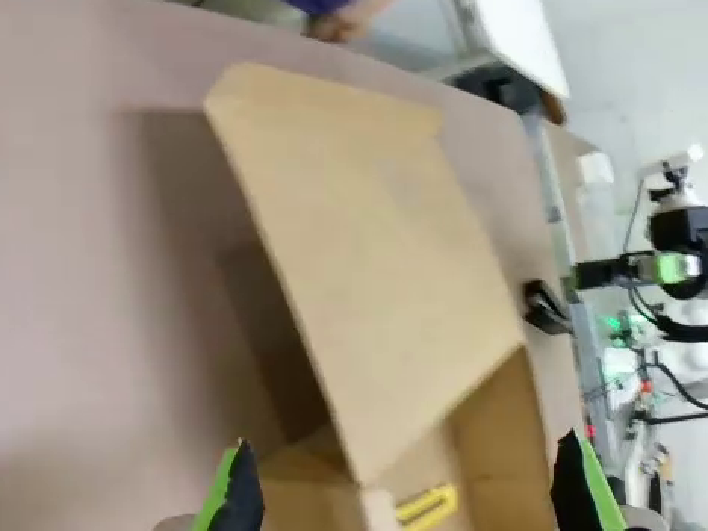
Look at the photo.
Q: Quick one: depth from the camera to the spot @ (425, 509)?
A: Estimated at 40 cm.
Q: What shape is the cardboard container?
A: Rectangular, like a box
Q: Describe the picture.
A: An open cardboard box with a raised flap sits on a pinkish table between black and green gripper fingers, with a yellow object inside it and robotic equipment in the background.
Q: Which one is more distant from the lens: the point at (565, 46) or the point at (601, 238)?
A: The point at (565, 46) is farther.
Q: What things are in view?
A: Cardboard box, yellow object, black object, table, gripper fingers, robotic equipment, cables, part of a person
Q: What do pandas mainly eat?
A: Bamboo
